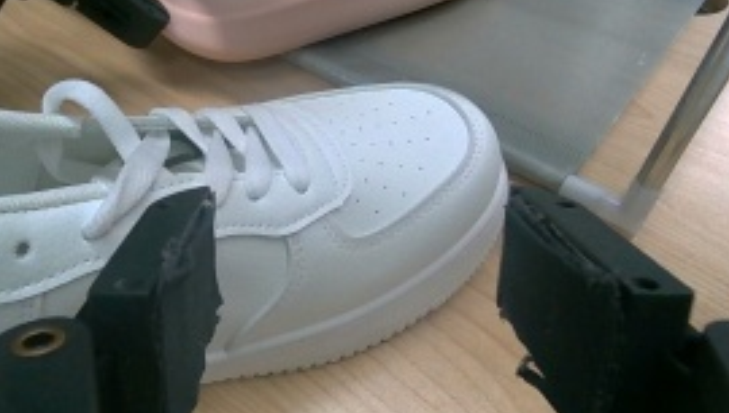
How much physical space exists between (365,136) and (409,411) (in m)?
0.096

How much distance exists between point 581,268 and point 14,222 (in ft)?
0.380

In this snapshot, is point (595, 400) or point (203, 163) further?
point (203, 163)

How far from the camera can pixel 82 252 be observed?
0.441 ft

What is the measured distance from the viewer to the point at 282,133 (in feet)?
0.624

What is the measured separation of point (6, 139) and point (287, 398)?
4.89 inches

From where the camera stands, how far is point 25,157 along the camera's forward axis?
0.165 m

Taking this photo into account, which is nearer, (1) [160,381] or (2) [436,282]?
(1) [160,381]

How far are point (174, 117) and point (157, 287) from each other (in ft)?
0.400

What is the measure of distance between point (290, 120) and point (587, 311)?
138 millimetres

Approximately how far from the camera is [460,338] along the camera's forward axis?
225 millimetres

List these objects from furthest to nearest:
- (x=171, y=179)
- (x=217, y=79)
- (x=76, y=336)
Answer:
(x=217, y=79) → (x=171, y=179) → (x=76, y=336)

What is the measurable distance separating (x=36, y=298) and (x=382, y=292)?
0.353 ft

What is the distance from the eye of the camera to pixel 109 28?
0.288 meters

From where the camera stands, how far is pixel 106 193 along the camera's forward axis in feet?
0.466

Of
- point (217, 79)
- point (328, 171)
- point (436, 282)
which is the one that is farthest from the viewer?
point (217, 79)

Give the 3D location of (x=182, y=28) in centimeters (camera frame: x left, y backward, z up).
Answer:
(9.7, -30.2, 9.5)

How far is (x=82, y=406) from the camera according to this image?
0.052 metres

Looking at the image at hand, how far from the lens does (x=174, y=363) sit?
72 mm

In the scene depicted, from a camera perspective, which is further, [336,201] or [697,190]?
[697,190]

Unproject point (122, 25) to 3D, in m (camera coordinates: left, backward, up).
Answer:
(0.123, -0.286, 0.092)

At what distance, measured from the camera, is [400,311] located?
0.692 feet

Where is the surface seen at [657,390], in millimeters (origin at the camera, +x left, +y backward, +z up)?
(-37, -79, -23)
